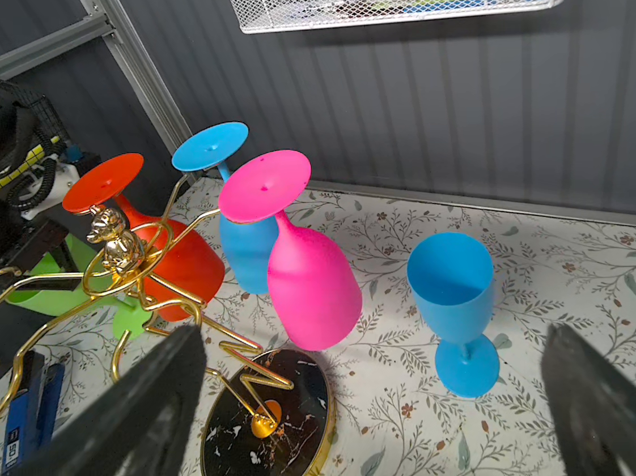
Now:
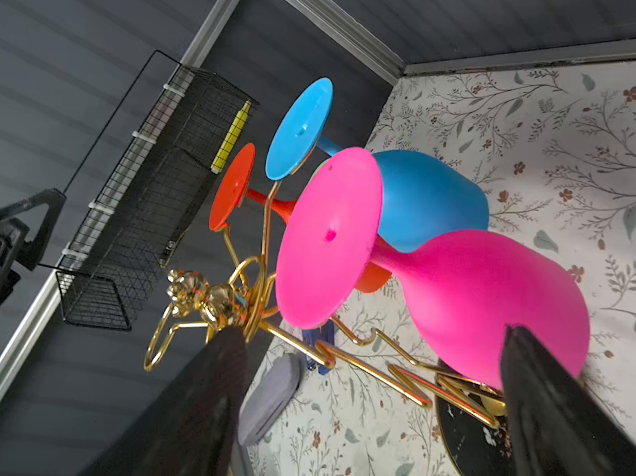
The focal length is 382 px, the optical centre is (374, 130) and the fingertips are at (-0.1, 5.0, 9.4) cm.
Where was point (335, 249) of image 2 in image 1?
[267, 196]
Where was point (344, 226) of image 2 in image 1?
[276, 185]
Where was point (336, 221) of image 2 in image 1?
[270, 182]
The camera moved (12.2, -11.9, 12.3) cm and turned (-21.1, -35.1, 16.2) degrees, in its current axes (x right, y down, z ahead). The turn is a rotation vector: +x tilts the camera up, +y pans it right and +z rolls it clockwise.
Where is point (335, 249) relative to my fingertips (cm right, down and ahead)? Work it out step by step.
Match in image 1: (267, 196)
Lens distortion: small
Corrected for the turn = (267, 196) rotated by (21.1, 35.1, -16.2) degrees = (511, 44)
Disparity in y = 44 - 249 = -205 px
Pixels from centre = 44 - 130 = -86 px
Depth = (focal length × move down - pixels from centre × move ahead) / disparity = (382 × (-11.9) - (-86) × 12.3) / (-205) = (-4545.8 - (-1057.8)) / (-205) = -3488 / (-205) = 17.0 cm
Right of the camera ≈ -1.7 cm
Down from the camera ≈ 5.0 cm
Offset = (right, down, depth) - fingertips = (-1.7, 5.0, 17.0) - (-0.1, 5.0, 9.4) = (-1.6, 0.0, 7.6) cm
Would the fingertips close on that exact spot? no
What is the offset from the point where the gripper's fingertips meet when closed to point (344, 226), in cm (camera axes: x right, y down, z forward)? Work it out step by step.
Match in image 1: (276, 185)
Lens distortion: small
Corrected for the turn = (276, 185) rotated by (21.1, 35.1, -16.2) degrees = (517, 30)
Disparity in y = 30 - 226 = -196 px
Pixels from centre = 30 - 130 = -100 px
Depth = (focal length × move down - pixels from centre × move ahead) / disparity = (382 × (-11.9) - (-100) × 12.3) / (-196) = (-4545.8 - (-1230)) / (-196) = -3315.8 / (-196) = 16.9 cm
Right of the camera ≈ -1.3 cm
Down from the camera ≈ 4.0 cm
Offset = (right, down, depth) - fingertips = (-1.3, 4.0, 16.9) - (-0.1, 5.0, 9.4) = (-1.2, -1.0, 7.5) cm
Would the fingertips close on that exact spot? no
